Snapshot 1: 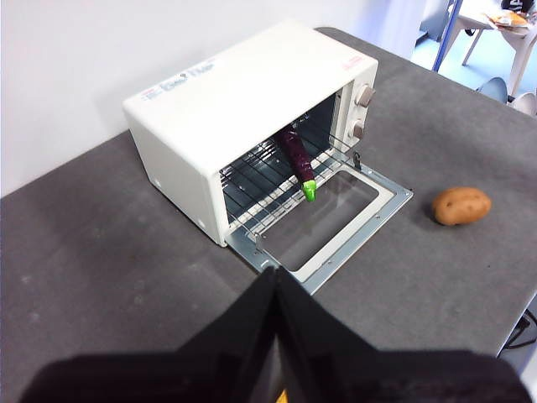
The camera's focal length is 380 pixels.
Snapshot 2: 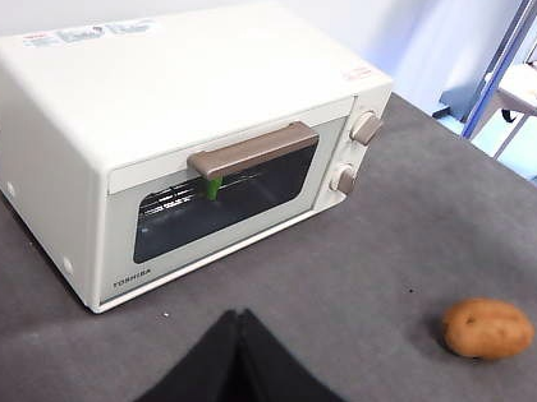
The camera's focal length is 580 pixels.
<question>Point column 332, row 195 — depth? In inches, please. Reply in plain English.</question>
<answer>The camera is 28.1 in from point column 332, row 195.</answer>
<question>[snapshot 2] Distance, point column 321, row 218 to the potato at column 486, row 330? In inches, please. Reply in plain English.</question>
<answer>9.6 in</answer>
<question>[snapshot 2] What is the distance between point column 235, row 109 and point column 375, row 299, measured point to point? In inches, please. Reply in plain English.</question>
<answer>Roughly 11.4 in in a straight line.</answer>
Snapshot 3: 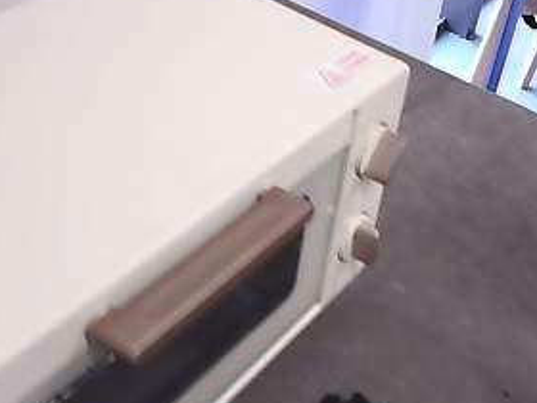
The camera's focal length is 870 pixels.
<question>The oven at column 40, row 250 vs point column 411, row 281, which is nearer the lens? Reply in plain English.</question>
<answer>That's the oven at column 40, row 250.</answer>
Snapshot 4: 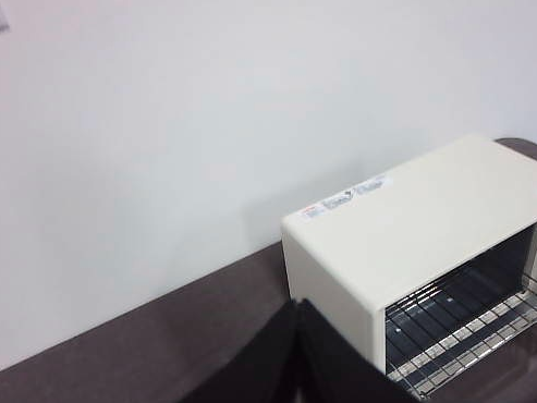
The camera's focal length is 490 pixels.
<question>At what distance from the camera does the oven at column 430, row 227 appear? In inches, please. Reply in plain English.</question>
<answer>23.5 in from the camera.</answer>
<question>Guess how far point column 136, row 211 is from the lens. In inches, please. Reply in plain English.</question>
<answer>That's 30.6 in.</answer>
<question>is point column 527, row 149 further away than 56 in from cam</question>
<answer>No</answer>
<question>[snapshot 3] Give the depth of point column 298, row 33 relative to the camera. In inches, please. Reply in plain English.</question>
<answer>Maybe 21.8 in.</answer>
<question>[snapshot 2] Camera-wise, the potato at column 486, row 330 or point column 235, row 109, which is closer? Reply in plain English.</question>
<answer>Pretty sure it's point column 235, row 109.</answer>
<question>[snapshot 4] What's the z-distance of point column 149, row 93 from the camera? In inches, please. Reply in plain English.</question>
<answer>27.5 in or so.</answer>
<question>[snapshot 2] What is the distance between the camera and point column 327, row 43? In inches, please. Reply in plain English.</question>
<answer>Point column 327, row 43 sits about 26.2 in away.</answer>
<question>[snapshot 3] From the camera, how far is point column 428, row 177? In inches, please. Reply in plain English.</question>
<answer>I'd estimate 31.7 in.</answer>
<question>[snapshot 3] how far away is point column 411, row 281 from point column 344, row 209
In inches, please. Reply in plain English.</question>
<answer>roughly 6.0 in</answer>
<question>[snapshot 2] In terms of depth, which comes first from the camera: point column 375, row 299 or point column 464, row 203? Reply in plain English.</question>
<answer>The closer one is point column 375, row 299.</answer>
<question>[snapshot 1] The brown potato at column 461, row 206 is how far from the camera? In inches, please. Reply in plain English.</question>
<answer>The depth is 24.8 in.</answer>
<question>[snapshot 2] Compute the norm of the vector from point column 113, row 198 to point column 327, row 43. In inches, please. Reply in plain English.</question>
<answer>Around 13.2 in, point to point.</answer>
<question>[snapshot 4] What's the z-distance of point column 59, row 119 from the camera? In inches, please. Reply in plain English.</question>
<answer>25.9 in from the camera.</answer>
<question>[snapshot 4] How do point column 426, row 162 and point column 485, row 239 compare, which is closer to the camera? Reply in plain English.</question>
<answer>It looks like point column 485, row 239 is nearer.</answer>
